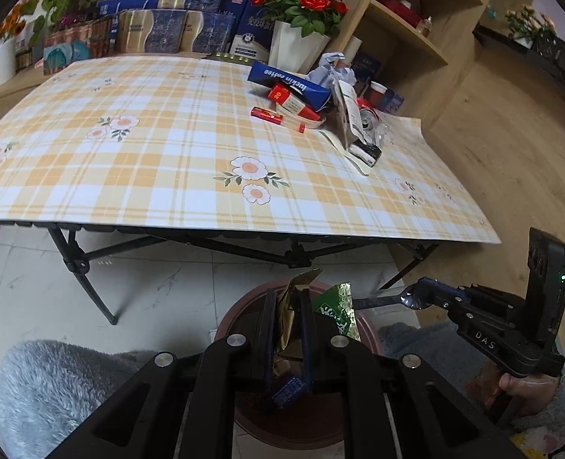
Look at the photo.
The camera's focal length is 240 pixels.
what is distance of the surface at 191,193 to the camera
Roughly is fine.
From where the picture was taken, the surface at 191,193 is about 0.19 m away.
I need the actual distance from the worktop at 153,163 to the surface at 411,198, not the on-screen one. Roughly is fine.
A string stretched from the worktop at 153,163 to the surface at 411,198 would measure 0.36 m.
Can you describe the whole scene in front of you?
I'm looking at a table with a yellow and white checked, flowered cover, with a cluster of boxes, packets and wrappers towards its far right side and potted flowers and more boxes behind it. Below the table's near edge, my black gripper is over a round container on a pale tiled floor, with shiny gold and green wrapper-like pieces near its jaws. At the right, a hand is holding another black gripper device, and there is fluffy grey-blue fabric at the lower left.
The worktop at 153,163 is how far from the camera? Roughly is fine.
The range from the camera to the worktop at 153,163 is 0.20 m.
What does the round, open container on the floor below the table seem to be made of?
It seems to be made of reddish-brown plastic.
